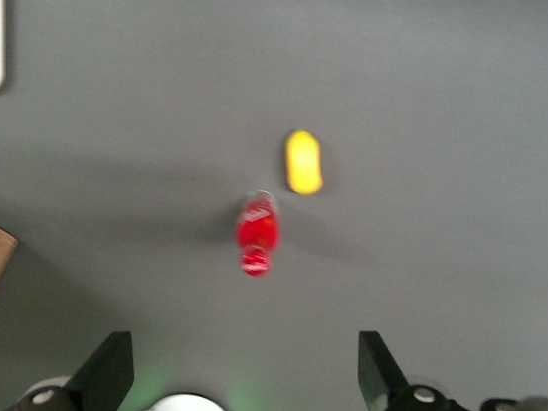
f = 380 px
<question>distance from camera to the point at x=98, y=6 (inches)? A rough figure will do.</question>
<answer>19 inches</answer>
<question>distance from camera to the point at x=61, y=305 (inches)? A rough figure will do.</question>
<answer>24 inches</answer>
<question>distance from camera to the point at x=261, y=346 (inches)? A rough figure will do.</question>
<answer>26 inches</answer>
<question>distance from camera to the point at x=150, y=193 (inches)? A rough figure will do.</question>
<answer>22 inches</answer>
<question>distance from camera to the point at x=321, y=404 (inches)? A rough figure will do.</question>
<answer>27 inches</answer>
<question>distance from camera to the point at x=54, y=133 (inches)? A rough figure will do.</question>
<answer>21 inches</answer>
